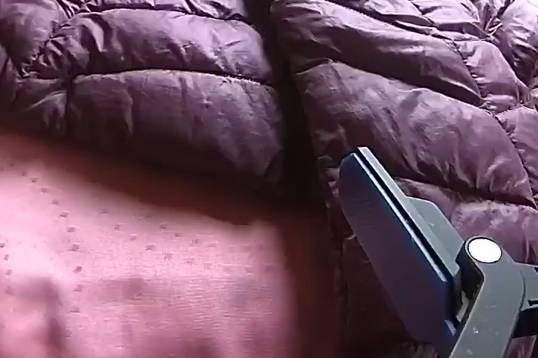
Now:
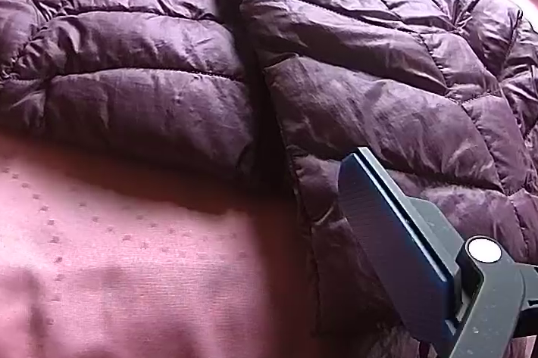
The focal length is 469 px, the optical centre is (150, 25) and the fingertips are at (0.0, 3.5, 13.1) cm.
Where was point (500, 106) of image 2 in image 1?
[532, 118]
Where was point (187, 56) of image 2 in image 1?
[216, 58]
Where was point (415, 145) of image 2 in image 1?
[451, 159]
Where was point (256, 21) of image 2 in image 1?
[288, 23]
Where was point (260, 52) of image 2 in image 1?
[290, 56]
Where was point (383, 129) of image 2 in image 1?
[419, 142]
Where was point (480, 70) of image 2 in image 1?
[513, 80]
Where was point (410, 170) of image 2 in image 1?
[445, 184]
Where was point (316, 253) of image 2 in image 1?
[345, 270]
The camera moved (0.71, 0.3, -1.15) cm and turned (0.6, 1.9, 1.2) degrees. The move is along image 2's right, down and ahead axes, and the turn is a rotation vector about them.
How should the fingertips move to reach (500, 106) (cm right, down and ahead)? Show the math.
In image 1: (532, 118)
Lens distortion: too large to triangulate
Depth by eye ≈ 20.2 cm
Right of the camera ≈ 19.2 cm
Down from the camera ≈ 4.5 cm
Offset = (right, down, depth) - fingertips = (19.2, 4.5, 20.2) - (0.0, 3.5, 13.1) = (19.2, 1.0, 7.1) cm
Is that point where the fingertips would close? no
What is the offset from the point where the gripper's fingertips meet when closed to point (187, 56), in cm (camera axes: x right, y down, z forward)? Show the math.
In image 1: (216, 58)
Lens distortion: small
Corrected for the turn = (216, 58) rotated by (-0.6, -1.9, -1.2) degrees = (201, 62)
Shift in x = 201 - 187 = 14 px
Pixels from centre = 201 - 150 = 51 px
Depth = (focal length · move right - pixels from centre · move ahead) / shift = (469 · 0.71 - 51 · (-1.15)) / 14 = (332.99 - (-58.65)) / 14 = 391.64 / 14 = 28.0 cm
Right of the camera = (x - centre x) · depth / focal length = (187 - 150) · 28.0 / 469 = 2.2 cm
Down from the camera = (y - centre y) · depth / focal length = (56 - 25) · 28.0 / 469 = 1.9 cm
Offset = (right, down, depth) - fingertips = (2.2, 1.9, 28.0) - (0.0, 3.5, 13.1) = (2.2, -1.6, 14.9) cm
Is that point where the fingertips would close? no
